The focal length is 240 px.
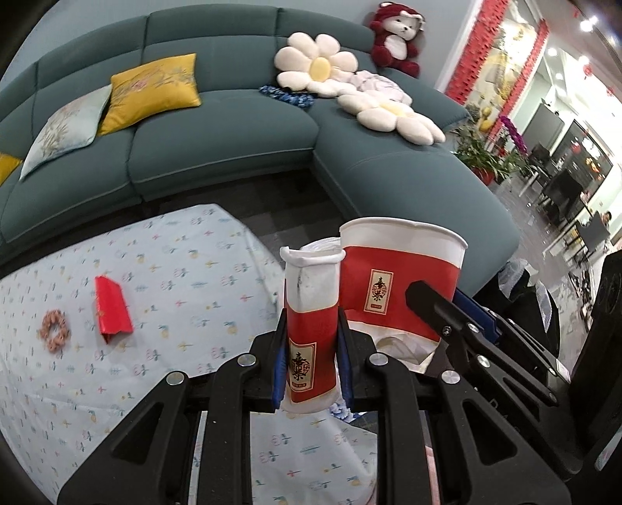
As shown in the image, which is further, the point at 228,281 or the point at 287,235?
the point at 287,235

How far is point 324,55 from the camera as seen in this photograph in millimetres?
1008

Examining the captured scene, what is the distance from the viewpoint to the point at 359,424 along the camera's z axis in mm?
606

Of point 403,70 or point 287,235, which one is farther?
point 403,70

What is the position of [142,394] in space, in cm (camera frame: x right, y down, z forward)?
(-22.0, 18.6, 21.2)

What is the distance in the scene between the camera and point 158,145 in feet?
1.949

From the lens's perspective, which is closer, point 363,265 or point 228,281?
point 363,265

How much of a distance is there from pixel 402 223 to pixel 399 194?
0.553 metres

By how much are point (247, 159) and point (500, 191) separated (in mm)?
3065

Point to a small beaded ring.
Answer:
(55, 330)

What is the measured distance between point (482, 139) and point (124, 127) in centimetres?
210.5

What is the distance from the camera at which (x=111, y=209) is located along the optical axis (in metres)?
0.616

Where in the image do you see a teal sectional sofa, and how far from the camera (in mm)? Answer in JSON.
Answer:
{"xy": [233, 140], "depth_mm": 702}

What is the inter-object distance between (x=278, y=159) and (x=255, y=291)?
2.099 ft

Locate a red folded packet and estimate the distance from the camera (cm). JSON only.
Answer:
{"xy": [113, 305], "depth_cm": 24.4}

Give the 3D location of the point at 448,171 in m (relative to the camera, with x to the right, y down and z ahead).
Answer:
(0.529, -0.313, 0.782)

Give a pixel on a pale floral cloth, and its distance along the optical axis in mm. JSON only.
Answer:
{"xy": [156, 272], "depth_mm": 318}

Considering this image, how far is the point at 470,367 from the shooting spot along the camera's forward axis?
0.067 m

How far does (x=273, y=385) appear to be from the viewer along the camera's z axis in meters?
0.072

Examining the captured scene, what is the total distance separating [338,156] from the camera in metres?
0.768

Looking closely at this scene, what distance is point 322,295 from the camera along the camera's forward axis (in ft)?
0.297
